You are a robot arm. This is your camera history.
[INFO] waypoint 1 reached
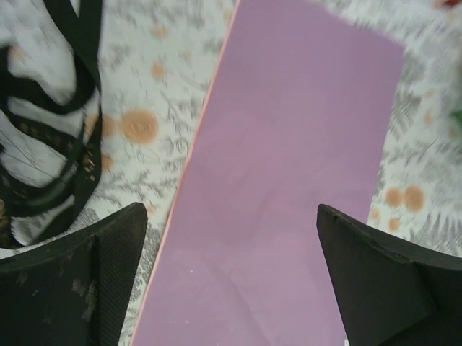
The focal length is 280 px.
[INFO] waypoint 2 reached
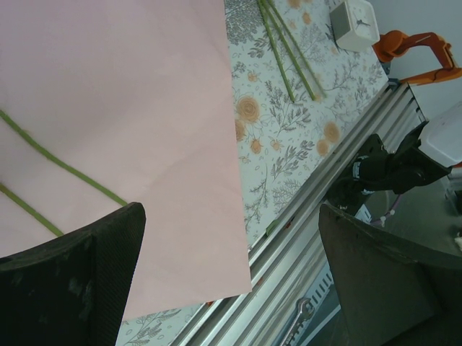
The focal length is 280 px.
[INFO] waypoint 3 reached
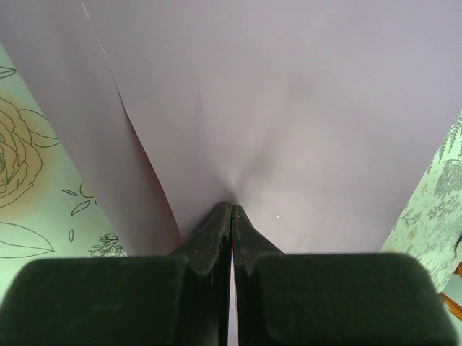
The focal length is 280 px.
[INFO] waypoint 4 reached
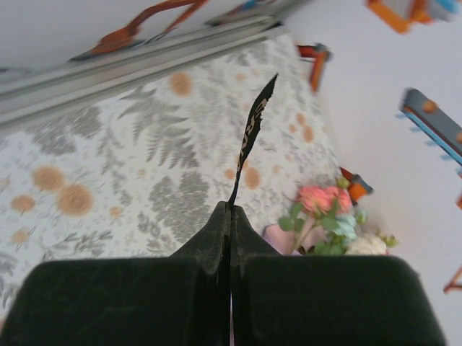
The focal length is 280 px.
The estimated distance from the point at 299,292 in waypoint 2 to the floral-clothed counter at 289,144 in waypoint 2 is 22.7 centimetres.
